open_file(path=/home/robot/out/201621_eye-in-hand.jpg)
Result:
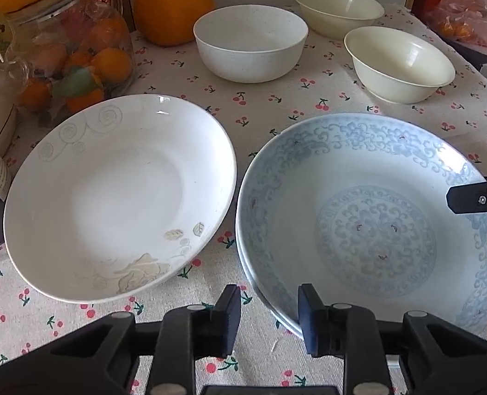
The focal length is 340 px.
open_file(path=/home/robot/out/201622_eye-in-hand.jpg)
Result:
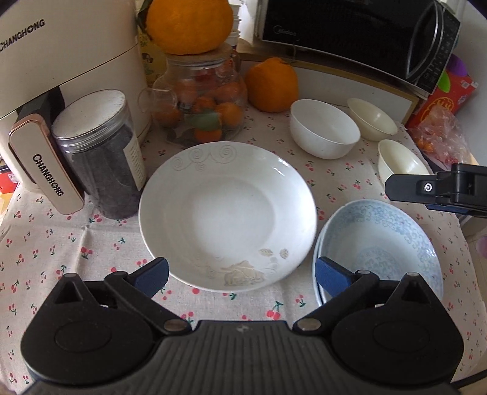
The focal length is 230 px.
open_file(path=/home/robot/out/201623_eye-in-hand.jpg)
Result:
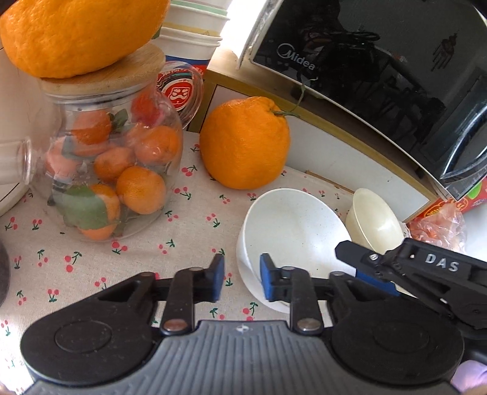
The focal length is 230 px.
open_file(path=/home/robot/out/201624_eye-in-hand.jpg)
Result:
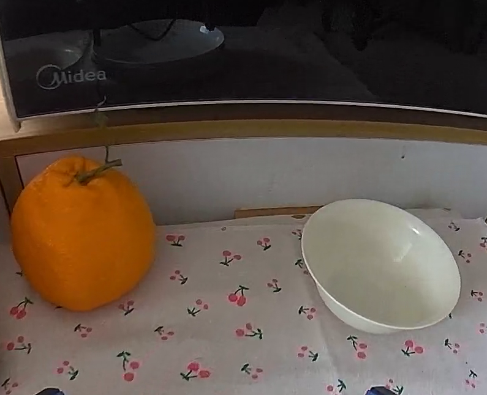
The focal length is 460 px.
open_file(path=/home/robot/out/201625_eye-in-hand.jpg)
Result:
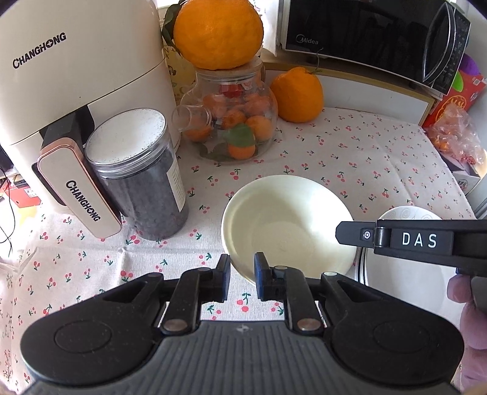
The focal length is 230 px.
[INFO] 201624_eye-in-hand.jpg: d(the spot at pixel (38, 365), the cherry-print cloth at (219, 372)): 11.4 centimetres
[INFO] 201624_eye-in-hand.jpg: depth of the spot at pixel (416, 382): 26.8 centimetres
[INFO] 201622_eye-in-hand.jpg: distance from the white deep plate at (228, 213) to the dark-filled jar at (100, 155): 14.0 centimetres
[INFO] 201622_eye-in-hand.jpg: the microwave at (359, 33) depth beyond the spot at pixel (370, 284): 19.7 centimetres
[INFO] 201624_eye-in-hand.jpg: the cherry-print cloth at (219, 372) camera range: 26.2 centimetres
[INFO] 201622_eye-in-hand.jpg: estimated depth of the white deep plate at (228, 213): 23.9 centimetres
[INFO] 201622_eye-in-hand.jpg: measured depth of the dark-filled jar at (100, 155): 15.3 centimetres
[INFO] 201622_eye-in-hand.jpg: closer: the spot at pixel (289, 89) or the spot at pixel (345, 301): The spot at pixel (345, 301)
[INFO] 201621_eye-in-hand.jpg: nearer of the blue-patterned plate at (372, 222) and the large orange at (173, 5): The blue-patterned plate
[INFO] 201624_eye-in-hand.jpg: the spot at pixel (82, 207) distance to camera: 24.4 centimetres
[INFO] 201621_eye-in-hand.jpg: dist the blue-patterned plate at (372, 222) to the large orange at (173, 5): 29.7 centimetres
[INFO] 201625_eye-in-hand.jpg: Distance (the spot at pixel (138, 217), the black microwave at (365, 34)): 44.8 centimetres
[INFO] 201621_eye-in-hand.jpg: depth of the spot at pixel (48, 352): 6.7 centimetres
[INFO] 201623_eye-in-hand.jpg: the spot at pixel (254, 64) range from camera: 18.1 centimetres
